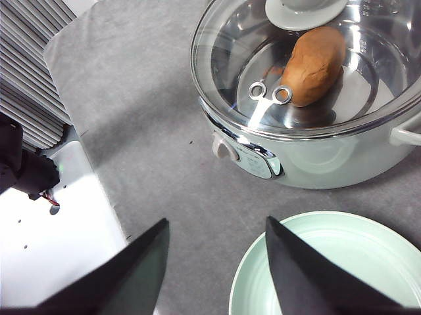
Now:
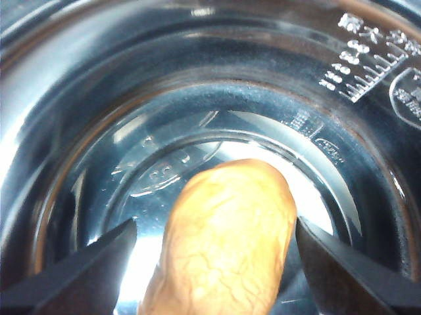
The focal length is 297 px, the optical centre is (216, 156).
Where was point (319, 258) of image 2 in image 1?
on the gripper
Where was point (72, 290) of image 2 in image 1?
on the gripper
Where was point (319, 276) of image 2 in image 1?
on the gripper
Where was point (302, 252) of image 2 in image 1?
on the gripper
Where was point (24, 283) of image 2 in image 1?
on the gripper
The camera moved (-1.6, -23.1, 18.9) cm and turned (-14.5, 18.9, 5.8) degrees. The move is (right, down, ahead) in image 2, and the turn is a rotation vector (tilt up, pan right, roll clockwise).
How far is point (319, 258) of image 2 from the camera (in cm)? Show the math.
Match in image 1: it moves with the camera, so can't triangulate
Depth by eye ≈ 10.3 cm
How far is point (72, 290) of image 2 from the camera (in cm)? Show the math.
Match in image 1: it moves with the camera, so can't triangulate
Depth by eye ≈ 7.8 cm
